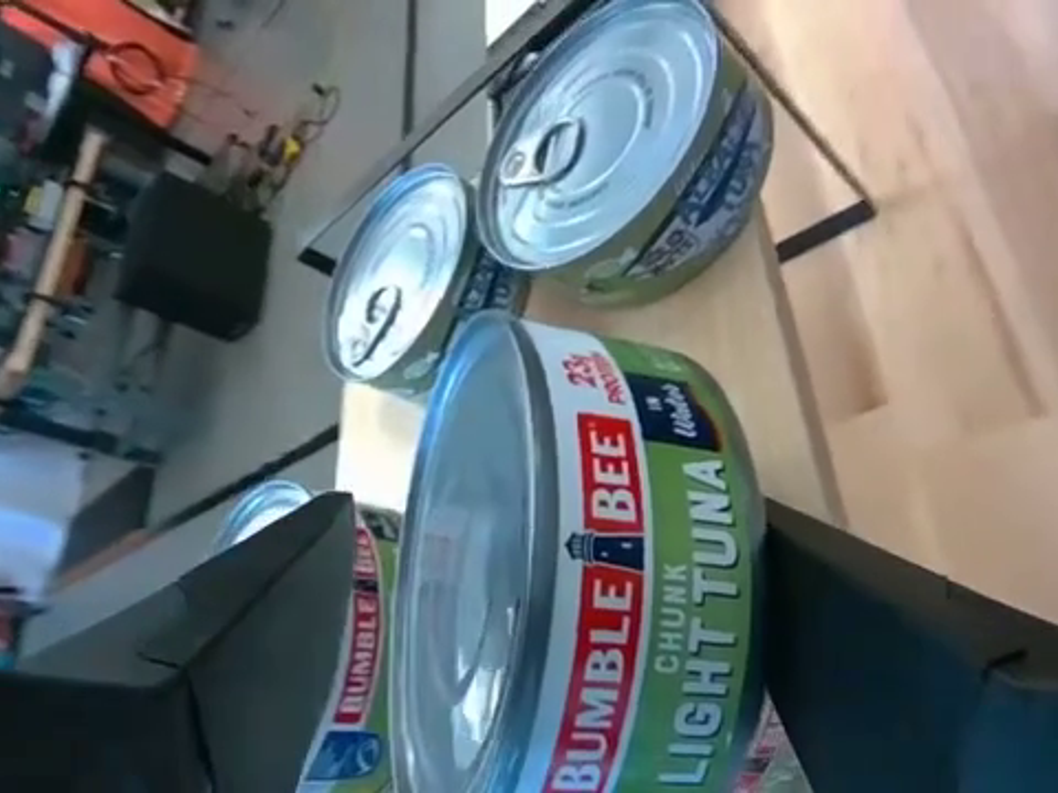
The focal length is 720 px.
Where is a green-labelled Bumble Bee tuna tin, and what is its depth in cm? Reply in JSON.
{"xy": [624, 168], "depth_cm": 18.6}
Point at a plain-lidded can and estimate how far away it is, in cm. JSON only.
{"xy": [419, 276], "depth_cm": 24.8}
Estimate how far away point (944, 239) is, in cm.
29.4
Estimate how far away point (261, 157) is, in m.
3.943
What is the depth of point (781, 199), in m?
0.361
